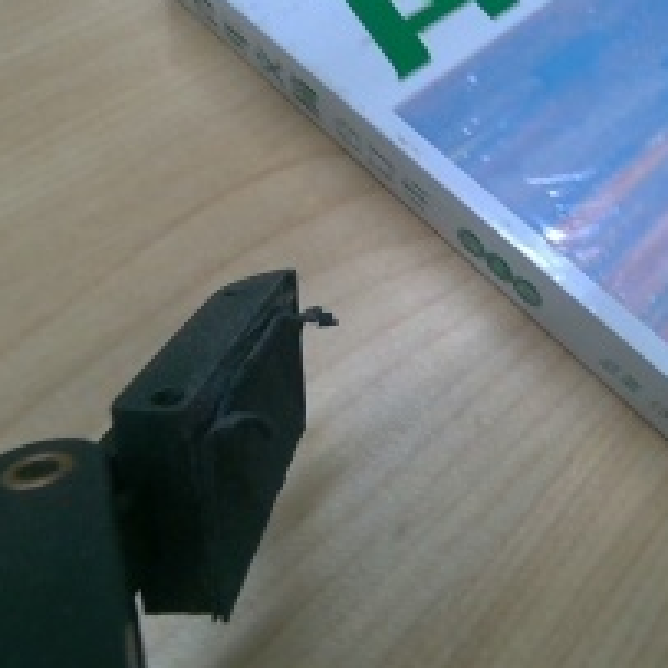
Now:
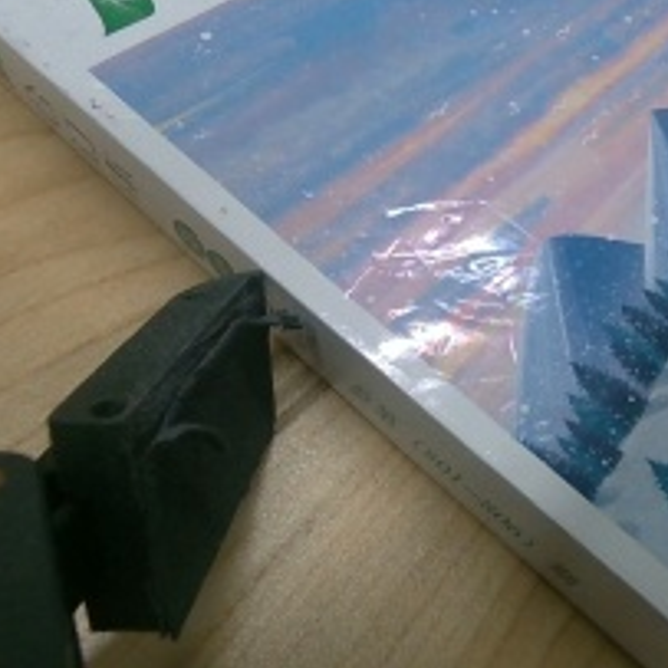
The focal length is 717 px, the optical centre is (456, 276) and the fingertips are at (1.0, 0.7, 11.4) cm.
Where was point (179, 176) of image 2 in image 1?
[471, 196]
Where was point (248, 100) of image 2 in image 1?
[511, 133]
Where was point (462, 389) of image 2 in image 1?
out of view
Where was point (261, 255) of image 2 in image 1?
[538, 258]
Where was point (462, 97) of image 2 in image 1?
out of view
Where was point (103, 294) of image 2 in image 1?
[401, 283]
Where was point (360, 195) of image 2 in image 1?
[605, 211]
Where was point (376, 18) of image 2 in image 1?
[599, 56]
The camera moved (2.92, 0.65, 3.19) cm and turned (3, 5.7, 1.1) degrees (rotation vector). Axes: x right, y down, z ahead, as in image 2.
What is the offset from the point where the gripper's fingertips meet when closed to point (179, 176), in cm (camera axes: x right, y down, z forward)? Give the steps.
Match in image 1: (471, 196)
Lens distortion: small
Without the rotation = (471, 196) rotated by (-3, -5.7, -1.1) degrees = (398, 234)
Parallax in x = 398 - 179 = 219 px
Pixels from centre = 398 - 456 = -58 px
Depth = (focal length · move right - pixels from centre · move ahead) / parallax = (717 · 2.92 - (-58) · 3.19) / 219 = (2093.64 - (-185.02)) / 219 = 2278.66 / 219 = 10.4 cm
Right of the camera = (x - centre x) · depth / focal length = (179 - 456) · 10.4 / 717 = -4.0 cm
Down from the camera = (y - centre y) · depth / focal length = (176 - 276) · 10.4 / 717 = -1.5 cm
Offset = (right, down, depth) - fingertips = (-4.0, -1.5, 10.4) - (1.0, 0.7, 11.4) = (-5.0, -2.2, -1.0) cm
Between the fingers? no
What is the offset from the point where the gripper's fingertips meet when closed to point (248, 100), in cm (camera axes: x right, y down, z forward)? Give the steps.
Match in image 1: (511, 133)
Lens distortion: small
Without the rotation = (511, 133) rotated by (-3, -5.7, -1.1) degrees = (437, 172)
Parallax in x = 437 - 248 = 189 px
Pixels from centre = 437 - 456 = -19 px
Depth = (focal length · move right - pixels from centre · move ahead) / parallax = (717 · 2.92 - (-19) · 3.19) / 189 = (2093.64 - (-60.61)) / 189 = 2154.25 / 189 = 11.4 cm
Right of the camera = (x - centre x) · depth / focal length = (248 - 456) · 11.4 / 717 = -3.3 cm
Down from the camera = (y - centre y) · depth / focal length = (100 - 276) · 11.4 / 717 = -2.8 cm
Offset = (right, down, depth) - fingertips = (-3.3, -2.8, 11.4) - (1.0, 0.7, 11.4) = (-4.3, -3.5, 0.0) cm
Between the fingers? no
